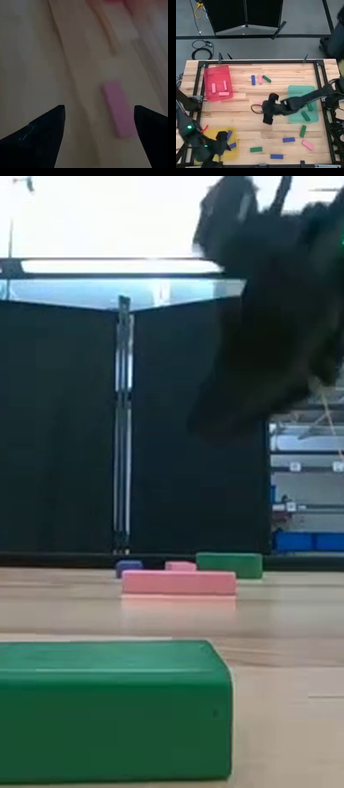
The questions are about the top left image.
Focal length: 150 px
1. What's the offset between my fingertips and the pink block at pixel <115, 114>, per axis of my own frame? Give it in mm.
right: 29, then down: 56, then forward: 85
